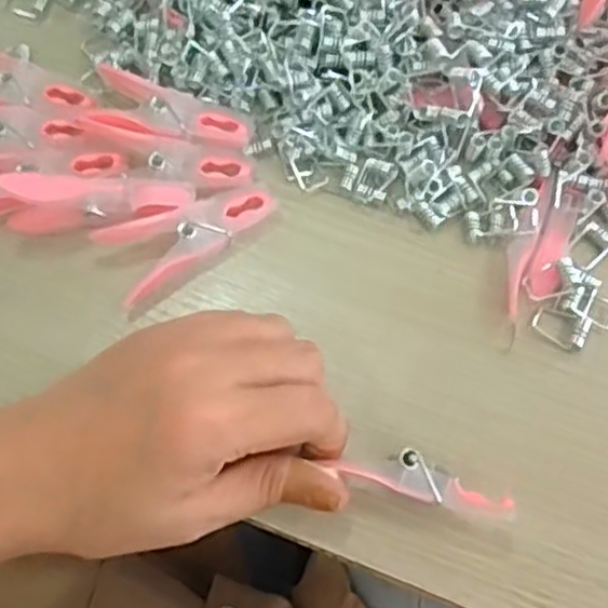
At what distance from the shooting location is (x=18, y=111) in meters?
0.35

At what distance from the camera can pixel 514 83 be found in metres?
0.35

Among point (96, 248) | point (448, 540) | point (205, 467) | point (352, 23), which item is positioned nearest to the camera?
point (205, 467)

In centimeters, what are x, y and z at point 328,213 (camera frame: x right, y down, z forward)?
(1.1, -4.1, 34.6)

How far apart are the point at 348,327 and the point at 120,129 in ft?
0.44

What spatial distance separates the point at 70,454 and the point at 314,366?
0.09 meters

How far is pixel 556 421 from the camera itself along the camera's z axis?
0.31 m

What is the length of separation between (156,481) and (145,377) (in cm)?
3.4

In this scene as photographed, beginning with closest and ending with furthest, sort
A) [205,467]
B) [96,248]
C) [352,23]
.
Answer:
1. [205,467]
2. [96,248]
3. [352,23]

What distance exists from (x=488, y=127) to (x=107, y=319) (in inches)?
7.54

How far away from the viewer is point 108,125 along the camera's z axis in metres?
0.34

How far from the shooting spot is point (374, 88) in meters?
0.36

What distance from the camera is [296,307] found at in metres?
0.33

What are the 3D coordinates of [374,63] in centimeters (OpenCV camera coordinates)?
(3.3, -11.2, 35.6)

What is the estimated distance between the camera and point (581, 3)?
0.36 meters

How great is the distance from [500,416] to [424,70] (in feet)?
0.53

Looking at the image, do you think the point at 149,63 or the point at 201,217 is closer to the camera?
the point at 201,217

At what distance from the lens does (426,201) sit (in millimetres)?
342

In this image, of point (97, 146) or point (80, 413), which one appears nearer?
point (80, 413)

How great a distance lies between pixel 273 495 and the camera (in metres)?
0.27

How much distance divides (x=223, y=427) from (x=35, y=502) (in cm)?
6.5

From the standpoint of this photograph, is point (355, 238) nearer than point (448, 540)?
No

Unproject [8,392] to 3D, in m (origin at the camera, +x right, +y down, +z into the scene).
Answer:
(-0.116, 0.034, 0.308)
